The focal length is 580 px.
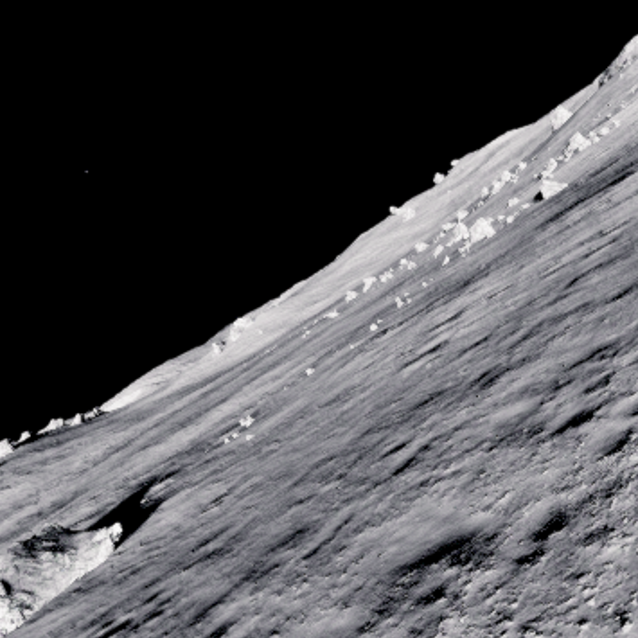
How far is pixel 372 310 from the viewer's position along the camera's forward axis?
4108cm

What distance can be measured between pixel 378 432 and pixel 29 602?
12300mm

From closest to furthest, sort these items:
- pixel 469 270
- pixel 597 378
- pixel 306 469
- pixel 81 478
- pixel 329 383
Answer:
pixel 597 378, pixel 306 469, pixel 329 383, pixel 469 270, pixel 81 478

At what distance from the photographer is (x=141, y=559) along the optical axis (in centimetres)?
1606

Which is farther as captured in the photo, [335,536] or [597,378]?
[335,536]

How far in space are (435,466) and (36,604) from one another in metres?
14.6

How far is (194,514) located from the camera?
1702 centimetres

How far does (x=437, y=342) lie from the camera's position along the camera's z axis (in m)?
17.1

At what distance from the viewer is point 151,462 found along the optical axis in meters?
35.3

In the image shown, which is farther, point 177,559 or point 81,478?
point 81,478

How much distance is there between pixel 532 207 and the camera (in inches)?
1529

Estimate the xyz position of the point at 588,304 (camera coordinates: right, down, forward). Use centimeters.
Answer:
(545, -28, 1100)

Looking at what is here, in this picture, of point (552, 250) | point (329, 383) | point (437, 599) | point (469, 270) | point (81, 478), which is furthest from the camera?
point (81, 478)

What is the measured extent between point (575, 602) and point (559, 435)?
2.86 meters

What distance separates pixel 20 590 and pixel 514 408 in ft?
53.3

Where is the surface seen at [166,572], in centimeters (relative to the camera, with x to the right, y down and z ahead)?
(-328, 562, 1319)

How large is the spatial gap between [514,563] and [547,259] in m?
14.6

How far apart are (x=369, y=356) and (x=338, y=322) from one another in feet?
85.4

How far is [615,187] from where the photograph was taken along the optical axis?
23667 millimetres

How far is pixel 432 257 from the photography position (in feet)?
171

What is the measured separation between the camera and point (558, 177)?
45.5 metres

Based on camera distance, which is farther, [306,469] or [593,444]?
[306,469]

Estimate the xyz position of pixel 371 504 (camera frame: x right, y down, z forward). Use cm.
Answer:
(87, 292, 900)
